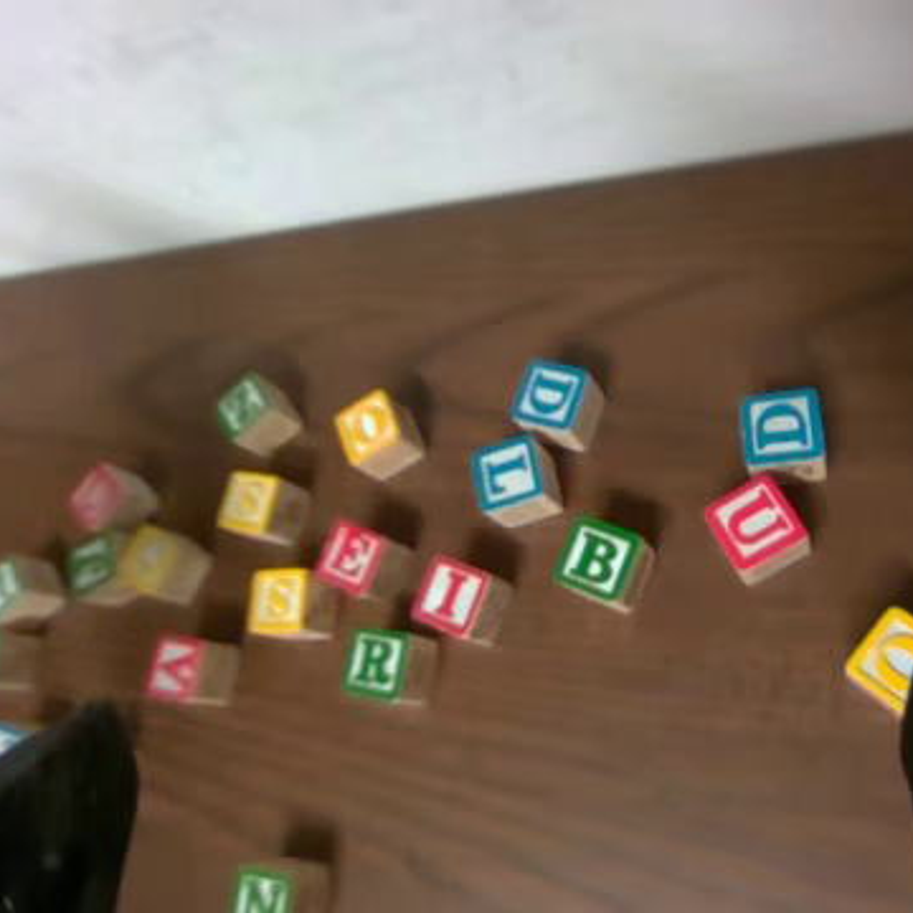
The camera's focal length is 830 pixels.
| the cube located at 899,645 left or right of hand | right |
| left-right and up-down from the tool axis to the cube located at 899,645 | right 5.6 in / down 4.4 in |
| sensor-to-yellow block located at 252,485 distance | 16.7 in |
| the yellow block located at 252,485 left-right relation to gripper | left |
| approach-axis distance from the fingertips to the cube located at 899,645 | 6.5 in |
